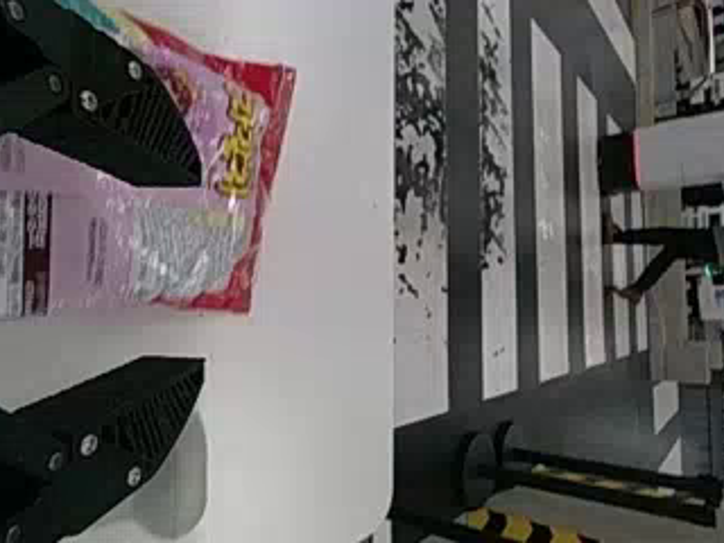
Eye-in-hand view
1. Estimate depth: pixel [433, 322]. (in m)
I'd say 1.99 m.
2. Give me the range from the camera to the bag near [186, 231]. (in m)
Somewhere near 0.28 m.
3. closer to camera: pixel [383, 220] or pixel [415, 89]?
Pixel [383, 220] is nearer.
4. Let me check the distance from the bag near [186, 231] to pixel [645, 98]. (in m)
Just about 6.63 m.
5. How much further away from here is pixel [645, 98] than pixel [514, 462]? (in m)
3.14 m farther.
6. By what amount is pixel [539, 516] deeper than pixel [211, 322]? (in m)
About 1.77 m further away.
